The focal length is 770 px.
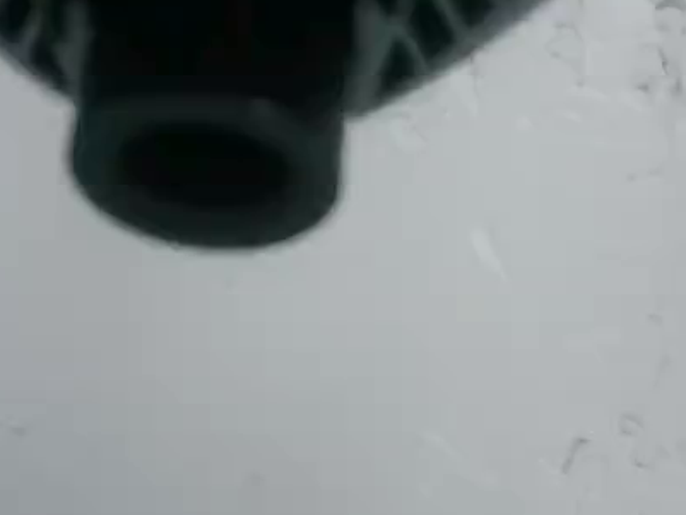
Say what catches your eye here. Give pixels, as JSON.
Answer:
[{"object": "sleeve", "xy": [206, 154]}]

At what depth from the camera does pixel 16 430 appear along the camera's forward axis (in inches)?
10.07

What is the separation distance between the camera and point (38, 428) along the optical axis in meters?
0.255

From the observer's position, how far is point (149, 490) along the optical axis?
249 mm

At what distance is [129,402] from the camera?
0.253 m
